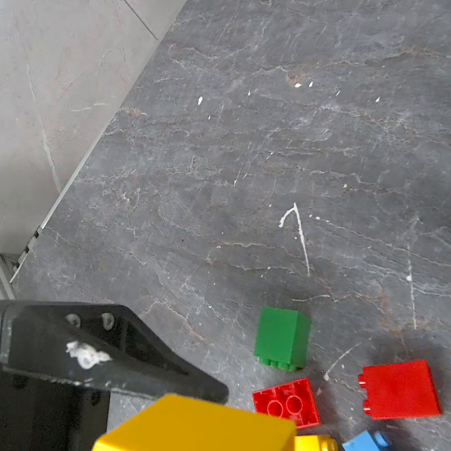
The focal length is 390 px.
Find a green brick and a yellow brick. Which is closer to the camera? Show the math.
Green brick: at (284, 325), depth: about 30.6 cm
Yellow brick: at (315, 448), depth: about 26.7 cm
Depths: 26.7 < 30.6
Closer to the camera: yellow brick
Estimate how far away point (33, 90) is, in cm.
59.1
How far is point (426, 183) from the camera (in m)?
0.304
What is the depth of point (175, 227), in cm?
44.6
